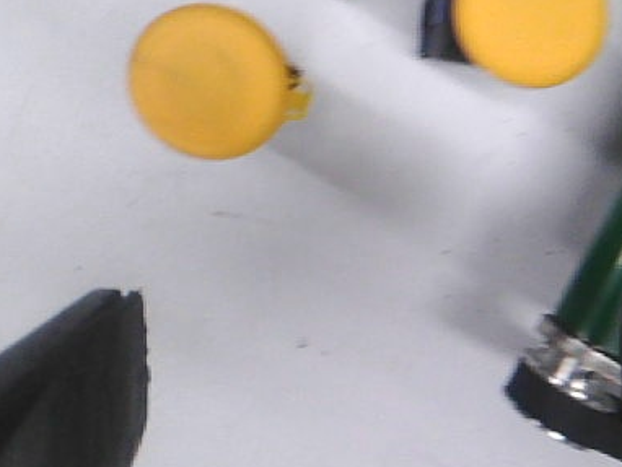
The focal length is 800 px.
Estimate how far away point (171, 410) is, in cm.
27.1
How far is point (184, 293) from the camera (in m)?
0.268
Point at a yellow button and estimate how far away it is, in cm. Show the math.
Location: (528, 8)
Edges: (453, 10), (606, 10)
Size in the image = 606 - 453 = 153 px
Actual size ≈ 3.8 cm
Distance = focal length · actual size / size in the image = 800 · 3.8 / 153 = 19.9 cm
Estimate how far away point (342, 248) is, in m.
0.272
